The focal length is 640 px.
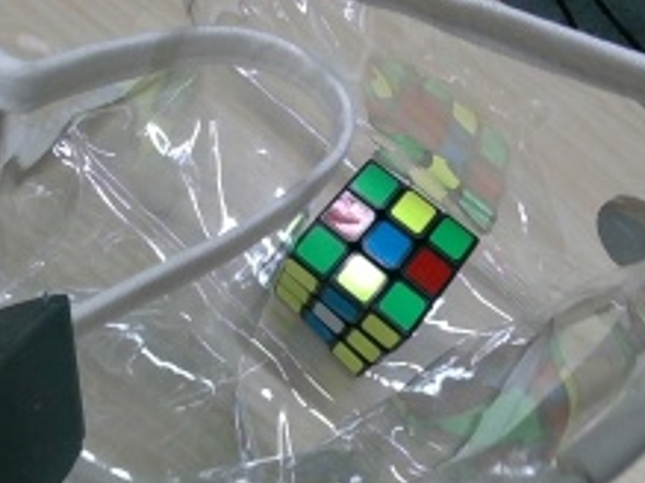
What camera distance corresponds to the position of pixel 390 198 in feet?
0.842

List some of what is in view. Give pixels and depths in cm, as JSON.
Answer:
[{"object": "scrambled puzzle cube", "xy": [372, 263], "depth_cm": 24.6}]

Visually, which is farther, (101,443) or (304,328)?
(304,328)

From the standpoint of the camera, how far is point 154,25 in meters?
0.347

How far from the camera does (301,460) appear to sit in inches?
10.26

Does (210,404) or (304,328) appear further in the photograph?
(304,328)

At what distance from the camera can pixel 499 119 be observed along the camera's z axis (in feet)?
1.192

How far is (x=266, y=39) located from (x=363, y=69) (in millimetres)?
55

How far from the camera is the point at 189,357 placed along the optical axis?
271 mm

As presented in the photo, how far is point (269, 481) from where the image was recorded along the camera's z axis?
0.255 m

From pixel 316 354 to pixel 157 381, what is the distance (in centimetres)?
6.9

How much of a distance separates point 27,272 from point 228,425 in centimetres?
10.8

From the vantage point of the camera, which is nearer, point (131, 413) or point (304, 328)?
point (131, 413)

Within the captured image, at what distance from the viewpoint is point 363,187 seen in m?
0.258

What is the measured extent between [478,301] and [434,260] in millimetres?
72

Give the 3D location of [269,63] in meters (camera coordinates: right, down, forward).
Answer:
(-0.028, -0.095, 0.346)

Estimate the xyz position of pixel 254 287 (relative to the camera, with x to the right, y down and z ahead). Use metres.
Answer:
(-0.030, 0.021, 0.290)

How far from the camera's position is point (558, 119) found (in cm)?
37.2
